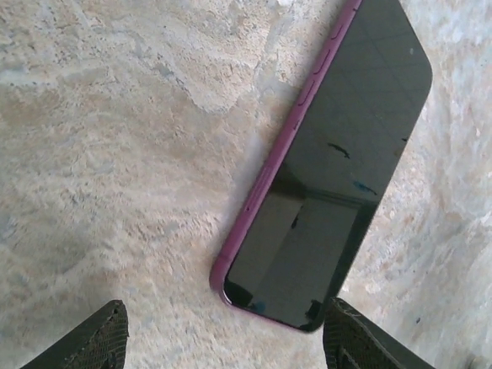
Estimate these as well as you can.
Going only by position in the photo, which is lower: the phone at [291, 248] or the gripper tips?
The gripper tips are lower in the photo.
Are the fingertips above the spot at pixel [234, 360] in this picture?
Yes.
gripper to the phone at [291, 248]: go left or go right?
Right, no doubt.
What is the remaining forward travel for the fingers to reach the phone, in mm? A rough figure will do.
Still 38 mm.
